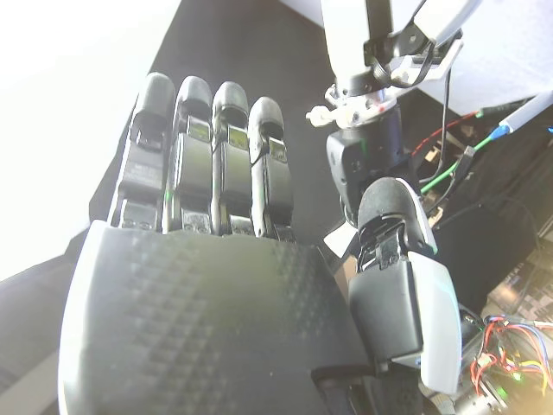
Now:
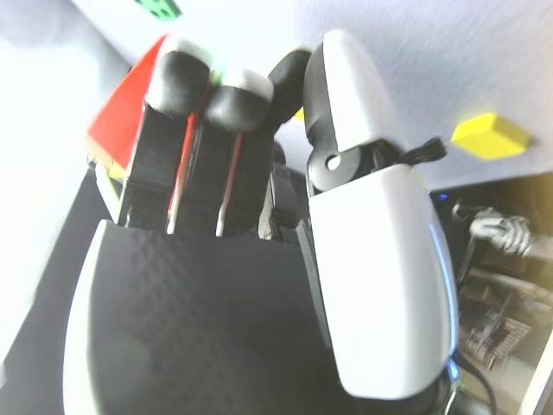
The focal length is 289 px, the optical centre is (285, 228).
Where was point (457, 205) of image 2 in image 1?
out of view
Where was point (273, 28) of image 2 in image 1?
out of view
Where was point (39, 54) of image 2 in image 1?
out of view
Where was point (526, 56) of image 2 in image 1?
out of view
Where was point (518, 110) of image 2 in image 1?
out of view
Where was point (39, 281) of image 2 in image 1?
[122, 133]
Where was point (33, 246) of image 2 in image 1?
[118, 93]
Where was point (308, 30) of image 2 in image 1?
out of view
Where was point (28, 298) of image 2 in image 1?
[113, 147]
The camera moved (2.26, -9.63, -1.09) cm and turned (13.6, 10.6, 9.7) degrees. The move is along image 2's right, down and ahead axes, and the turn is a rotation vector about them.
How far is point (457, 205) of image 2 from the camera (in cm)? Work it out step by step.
Same point in image 1: out of view, so can't triangulate
Depth ≈ 133.9 cm
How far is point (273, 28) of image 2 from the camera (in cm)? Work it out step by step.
Same point in image 1: out of view, so can't triangulate
Depth ≈ 28.3 cm
